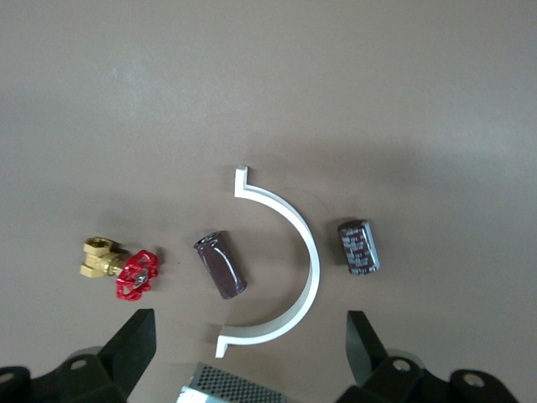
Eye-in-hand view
Query: Sweeping across the picture rightward, which of the electrolytic capacitor or the dark printed cylinder at 358,247 gets touched first?
Result: The electrolytic capacitor
Query: To bring the electrolytic capacitor toward the red wheel, should the gripper drag it leftward in the image?
Result: Yes
Query: Between the white arc bracket and the red wheel, which would max() with key set to pixel x return, the red wheel or the white arc bracket?
Result: The white arc bracket
Query: Which way, right or left, would I slide the gripper in a photo edit to move it away from the dark printed cylinder at 358,247?
Result: Left
Query: If grasping right here misses the white arc bracket, should the retry be further to the right or left in the camera view?
Result: Right
